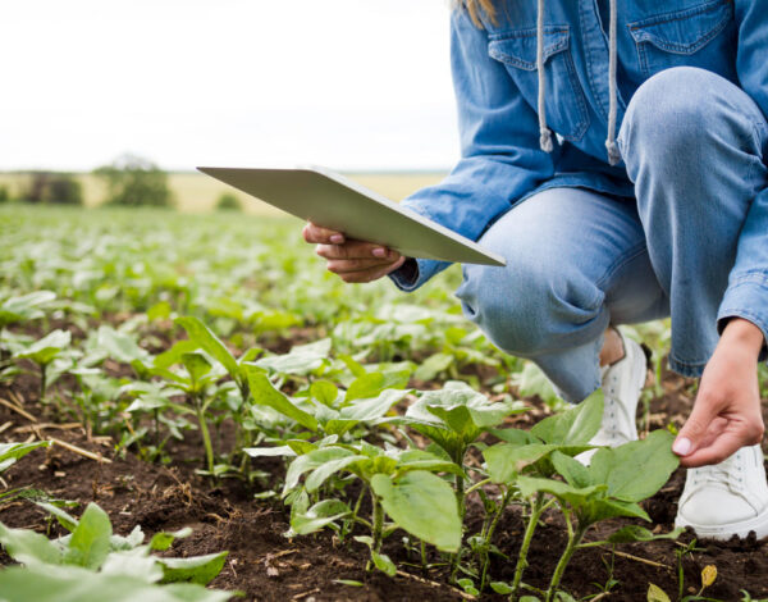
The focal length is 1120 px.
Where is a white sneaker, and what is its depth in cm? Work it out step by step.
Position in the image: (620, 398)
Edges: (588, 464), (636, 342)
Size in the image = sqrt((636 - 588)**2 + (464 - 342)**2) = 131 px
Physical size ~ 13.1 cm
Depth = focal length * physical size / size in the image = 1120 * 13.1 / 131 = 112.0 cm
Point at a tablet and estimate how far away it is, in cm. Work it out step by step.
Position in the image: (353, 213)
Edges: (200, 169), (504, 264)
Size in the image = sqrt((504 - 200)**2 + (264 - 169)**2) = 318 px
Physical size ~ 24.8 cm
Depth = focal length * physical size / size in the image = 1120 * 24.8 / 318 = 87.3 cm
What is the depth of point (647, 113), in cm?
92.8
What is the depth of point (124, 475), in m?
1.002
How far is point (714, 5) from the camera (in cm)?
99.0
